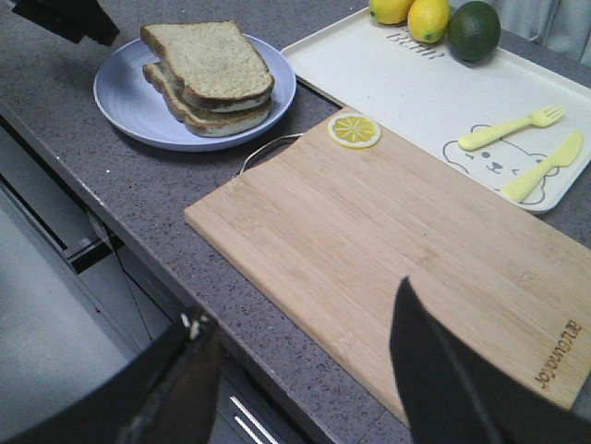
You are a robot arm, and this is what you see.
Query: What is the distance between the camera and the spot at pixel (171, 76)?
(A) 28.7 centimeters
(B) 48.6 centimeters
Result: B
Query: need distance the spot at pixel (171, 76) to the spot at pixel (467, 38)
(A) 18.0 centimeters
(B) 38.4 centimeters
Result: B
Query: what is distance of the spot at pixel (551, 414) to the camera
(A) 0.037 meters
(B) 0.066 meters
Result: B
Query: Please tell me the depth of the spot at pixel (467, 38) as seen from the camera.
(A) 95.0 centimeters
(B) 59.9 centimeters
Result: B
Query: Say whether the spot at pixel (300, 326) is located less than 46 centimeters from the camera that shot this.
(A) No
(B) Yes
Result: B
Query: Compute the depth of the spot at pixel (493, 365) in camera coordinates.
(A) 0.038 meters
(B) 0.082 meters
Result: B
